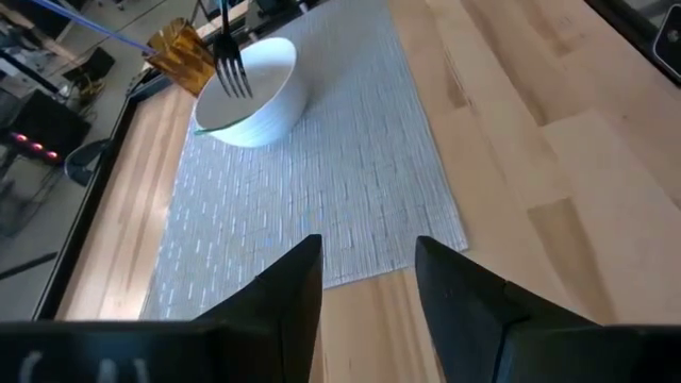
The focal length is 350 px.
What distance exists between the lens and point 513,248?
25.9cm

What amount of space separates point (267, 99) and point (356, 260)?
0.291 m

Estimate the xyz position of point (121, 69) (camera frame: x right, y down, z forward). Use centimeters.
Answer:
(-252.9, -143.6, 390.1)

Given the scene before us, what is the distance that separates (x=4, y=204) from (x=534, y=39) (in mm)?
4193

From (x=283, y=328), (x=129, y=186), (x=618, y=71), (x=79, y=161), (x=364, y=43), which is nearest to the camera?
(x=283, y=328)

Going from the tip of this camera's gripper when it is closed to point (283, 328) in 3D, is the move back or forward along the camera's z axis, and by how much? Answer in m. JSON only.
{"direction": "back", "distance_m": 0.049}

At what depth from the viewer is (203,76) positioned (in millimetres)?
573

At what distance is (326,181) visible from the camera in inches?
15.12

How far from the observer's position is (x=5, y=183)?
3218 mm

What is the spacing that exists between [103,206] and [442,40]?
1.980 ft

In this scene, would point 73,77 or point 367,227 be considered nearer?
point 367,227

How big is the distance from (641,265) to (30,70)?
4933mm

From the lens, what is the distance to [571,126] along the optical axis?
28.7 cm

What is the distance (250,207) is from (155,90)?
516mm

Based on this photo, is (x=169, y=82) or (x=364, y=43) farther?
(x=169, y=82)

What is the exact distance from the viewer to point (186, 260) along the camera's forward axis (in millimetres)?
422

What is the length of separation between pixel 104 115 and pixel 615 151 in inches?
160.91

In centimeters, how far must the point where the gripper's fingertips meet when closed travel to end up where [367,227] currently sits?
21.9

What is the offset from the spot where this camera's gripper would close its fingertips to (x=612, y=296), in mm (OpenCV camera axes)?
(162, 46, 108)

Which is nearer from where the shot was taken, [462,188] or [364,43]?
[462,188]

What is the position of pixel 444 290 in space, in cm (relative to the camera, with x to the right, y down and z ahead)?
(2.4, 2.3, 8.3)

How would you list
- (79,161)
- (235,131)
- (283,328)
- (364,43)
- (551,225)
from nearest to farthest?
(283,328), (551,225), (235,131), (364,43), (79,161)

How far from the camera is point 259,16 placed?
663mm

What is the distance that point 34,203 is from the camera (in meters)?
2.807

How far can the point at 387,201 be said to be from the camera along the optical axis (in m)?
0.332

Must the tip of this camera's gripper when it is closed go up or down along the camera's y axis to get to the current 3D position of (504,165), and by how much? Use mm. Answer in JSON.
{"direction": "up", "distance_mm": 45}

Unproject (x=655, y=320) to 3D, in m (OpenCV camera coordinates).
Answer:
(0.185, 0.074, 0.202)
